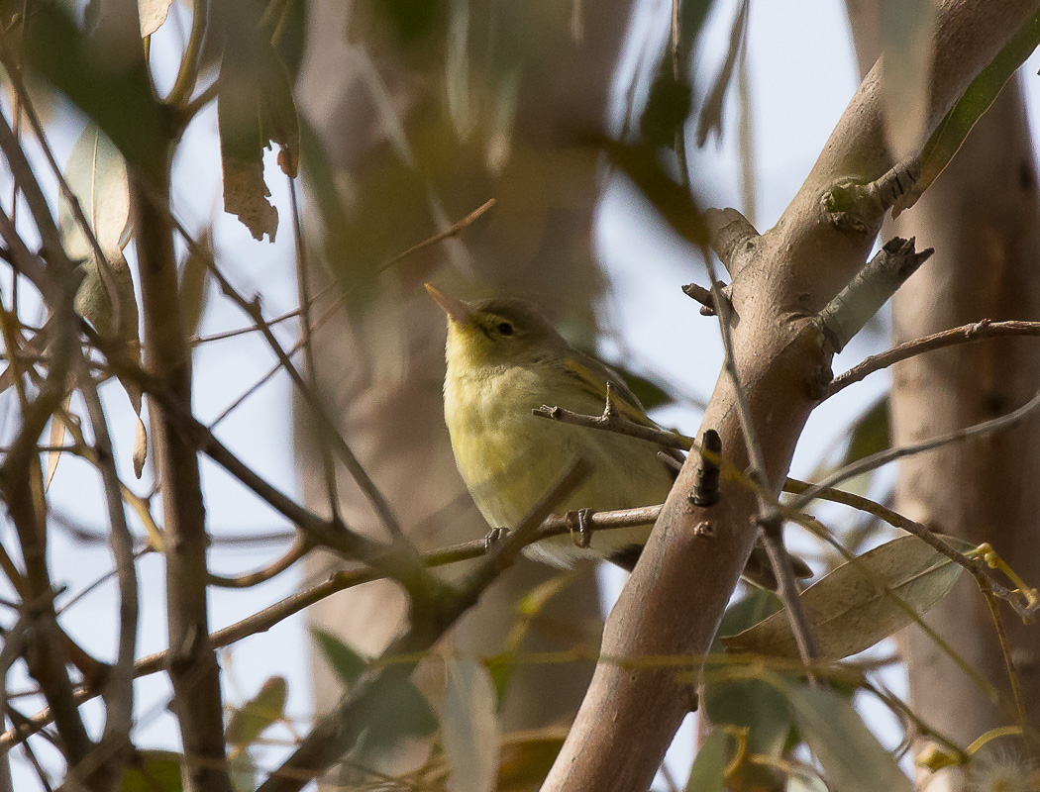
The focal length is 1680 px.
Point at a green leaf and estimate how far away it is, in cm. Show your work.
Position in the image: (860, 601)
Endpoints: (729, 650), (971, 546)
Size in the image = sqrt((971 - 729)**2 + (650 - 546)**2) = 263 px
Real size ~ 5.6 cm
Depth = focal length * real size / size in the image = 1680 * 5.6 / 263 = 35.8 cm
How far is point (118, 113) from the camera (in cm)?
27.8
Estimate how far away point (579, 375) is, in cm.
52.5
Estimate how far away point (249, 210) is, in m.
0.33
